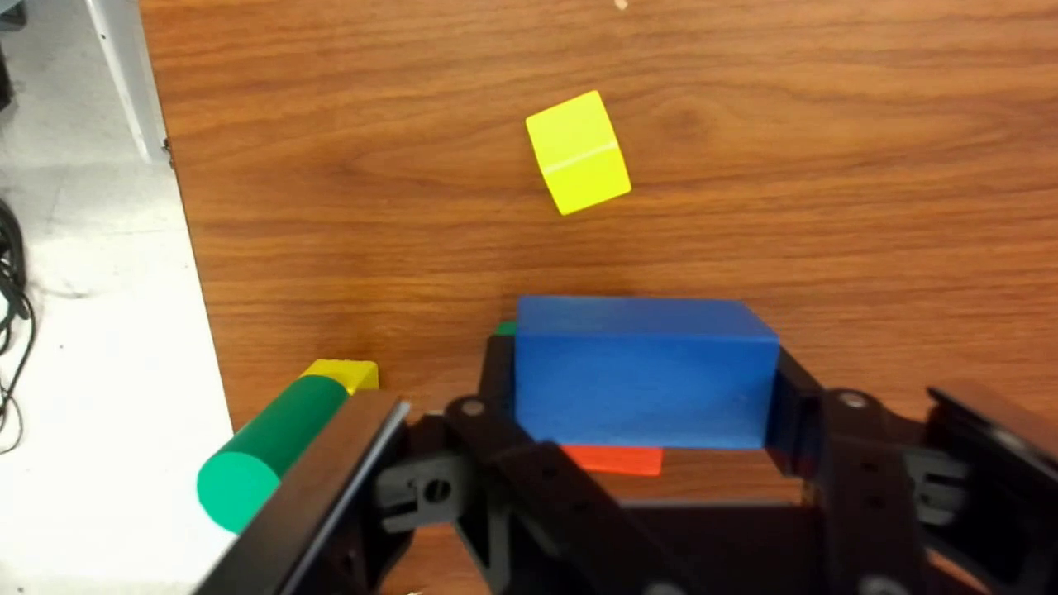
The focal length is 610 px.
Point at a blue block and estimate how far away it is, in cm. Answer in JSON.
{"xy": [644, 387], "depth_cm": 14.4}
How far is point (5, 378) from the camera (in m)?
1.12
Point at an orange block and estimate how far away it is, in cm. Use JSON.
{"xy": [617, 460], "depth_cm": 22.4}
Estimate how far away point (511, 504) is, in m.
0.10
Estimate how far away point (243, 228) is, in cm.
26.1
